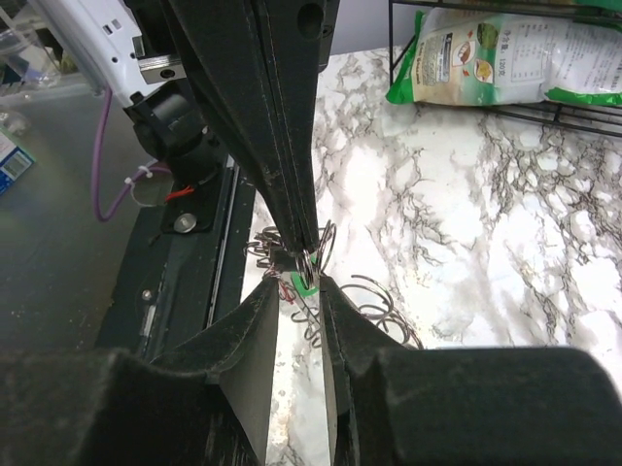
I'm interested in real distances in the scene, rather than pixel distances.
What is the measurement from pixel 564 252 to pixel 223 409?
0.42 m

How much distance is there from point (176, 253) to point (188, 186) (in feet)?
0.33

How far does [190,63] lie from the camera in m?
0.13

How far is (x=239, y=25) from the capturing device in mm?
103

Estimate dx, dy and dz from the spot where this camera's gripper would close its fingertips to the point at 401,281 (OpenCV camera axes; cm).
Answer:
(9.8, 2.8, 24.9)

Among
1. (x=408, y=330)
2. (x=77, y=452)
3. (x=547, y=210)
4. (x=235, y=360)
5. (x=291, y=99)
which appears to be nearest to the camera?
(x=77, y=452)

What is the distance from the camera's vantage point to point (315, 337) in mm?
381

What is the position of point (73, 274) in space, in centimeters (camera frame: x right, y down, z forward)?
(-30.5, 5.0, 48.0)

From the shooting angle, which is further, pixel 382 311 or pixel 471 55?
pixel 471 55

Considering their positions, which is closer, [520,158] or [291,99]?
[291,99]

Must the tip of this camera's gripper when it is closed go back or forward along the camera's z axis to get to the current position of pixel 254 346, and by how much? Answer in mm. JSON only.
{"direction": "back", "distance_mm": 52}

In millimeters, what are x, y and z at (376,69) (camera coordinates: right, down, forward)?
(101, -266, 609)

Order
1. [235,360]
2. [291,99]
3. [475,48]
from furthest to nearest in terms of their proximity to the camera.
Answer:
[475,48]
[291,99]
[235,360]

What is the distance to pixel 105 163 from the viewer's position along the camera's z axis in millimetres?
591

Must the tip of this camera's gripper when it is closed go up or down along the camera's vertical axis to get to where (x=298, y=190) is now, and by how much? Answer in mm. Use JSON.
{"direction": "up", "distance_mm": 35}

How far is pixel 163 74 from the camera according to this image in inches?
6.15

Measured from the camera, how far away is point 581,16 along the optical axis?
0.39m

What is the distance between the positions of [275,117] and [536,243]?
14.58 inches

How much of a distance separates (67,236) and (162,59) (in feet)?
1.53

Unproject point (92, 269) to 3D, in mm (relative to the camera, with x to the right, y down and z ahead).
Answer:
(-279, 43, 478)

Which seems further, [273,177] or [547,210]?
[547,210]

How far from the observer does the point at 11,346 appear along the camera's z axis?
43.5 cm

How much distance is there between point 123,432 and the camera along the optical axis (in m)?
0.04

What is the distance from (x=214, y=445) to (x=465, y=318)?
0.34 metres

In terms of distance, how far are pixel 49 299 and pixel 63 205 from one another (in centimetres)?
16.0

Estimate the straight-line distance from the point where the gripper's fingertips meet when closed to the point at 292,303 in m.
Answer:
0.26

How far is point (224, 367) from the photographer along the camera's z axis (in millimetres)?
68
